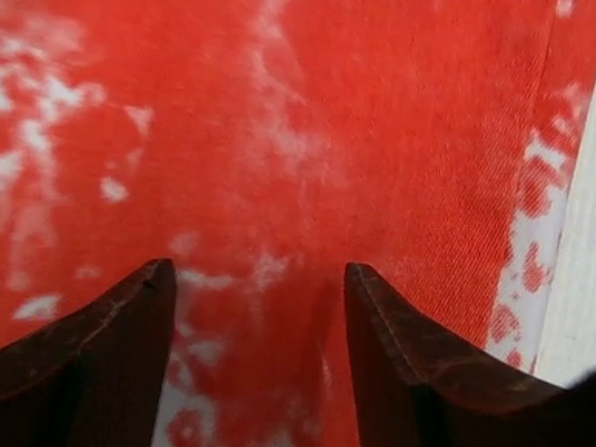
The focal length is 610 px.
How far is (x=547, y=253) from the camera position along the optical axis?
190mm

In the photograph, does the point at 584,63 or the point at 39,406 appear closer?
the point at 39,406

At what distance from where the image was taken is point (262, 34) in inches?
5.85

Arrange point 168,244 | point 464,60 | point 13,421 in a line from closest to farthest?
point 13,421 → point 168,244 → point 464,60

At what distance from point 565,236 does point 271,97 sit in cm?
10.6

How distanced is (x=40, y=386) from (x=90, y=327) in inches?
1.05

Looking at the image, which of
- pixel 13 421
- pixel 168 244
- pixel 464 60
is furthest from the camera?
pixel 464 60

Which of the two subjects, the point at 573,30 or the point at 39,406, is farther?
the point at 573,30

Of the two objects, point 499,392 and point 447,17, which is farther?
point 447,17

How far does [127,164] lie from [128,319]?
46mm

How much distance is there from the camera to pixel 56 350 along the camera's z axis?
0.090 m

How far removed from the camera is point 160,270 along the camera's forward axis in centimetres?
13.9

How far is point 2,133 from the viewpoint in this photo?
13.1 cm

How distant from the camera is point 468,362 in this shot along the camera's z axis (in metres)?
0.086

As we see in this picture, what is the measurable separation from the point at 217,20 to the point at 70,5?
0.034 metres

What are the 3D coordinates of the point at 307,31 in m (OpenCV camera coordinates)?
(0.002, -0.049, 0.153)

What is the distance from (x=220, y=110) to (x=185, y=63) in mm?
14

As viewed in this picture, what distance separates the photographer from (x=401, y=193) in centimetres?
16.6

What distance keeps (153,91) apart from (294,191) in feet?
0.141

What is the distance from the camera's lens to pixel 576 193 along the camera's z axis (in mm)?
192

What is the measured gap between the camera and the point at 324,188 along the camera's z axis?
15.8cm

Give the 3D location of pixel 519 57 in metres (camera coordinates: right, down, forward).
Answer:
(0.064, -0.048, 0.174)

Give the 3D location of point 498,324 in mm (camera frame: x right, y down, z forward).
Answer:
(61, 31, 186)
